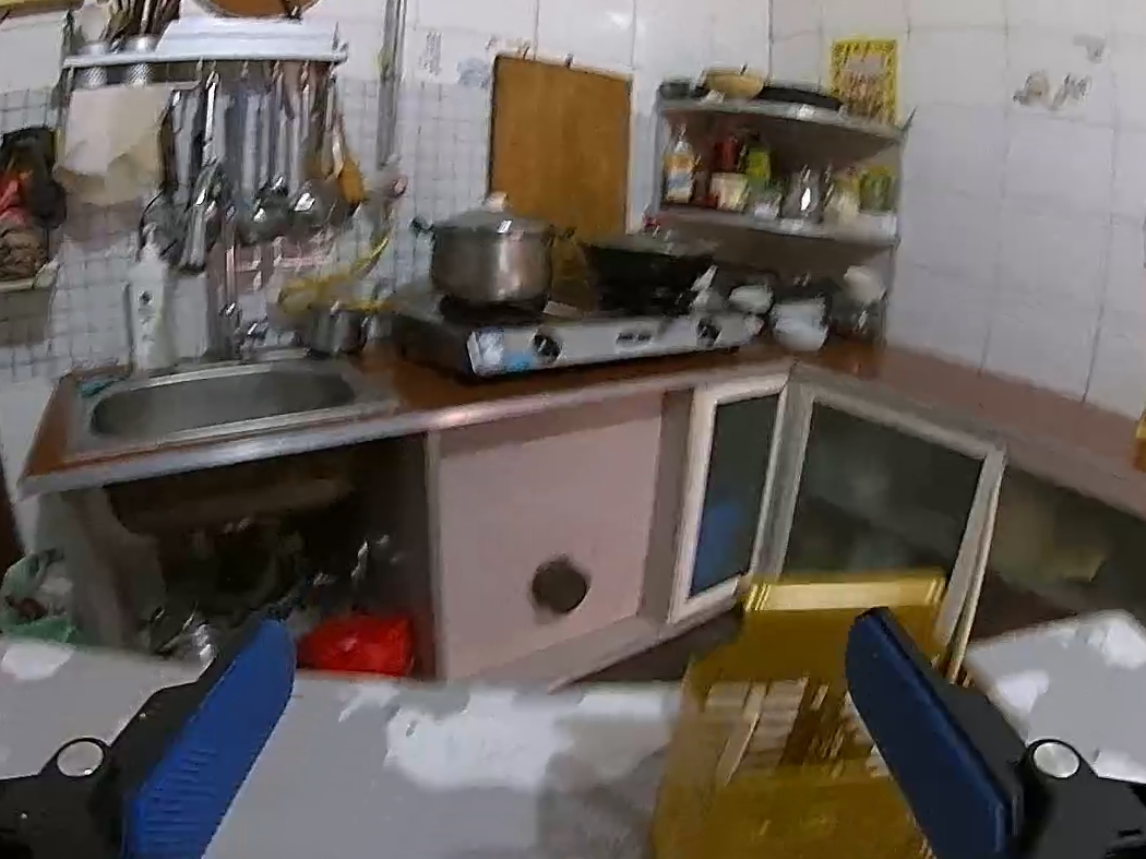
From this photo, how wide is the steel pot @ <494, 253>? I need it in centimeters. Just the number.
22.7
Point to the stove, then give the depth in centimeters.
<565, 336>, 120.3 cm
